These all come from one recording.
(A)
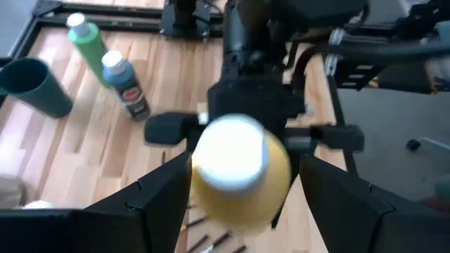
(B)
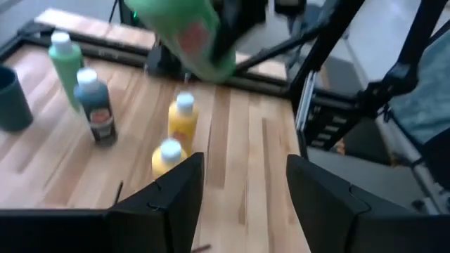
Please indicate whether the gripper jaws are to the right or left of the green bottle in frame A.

Right.

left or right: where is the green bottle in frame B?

Left.

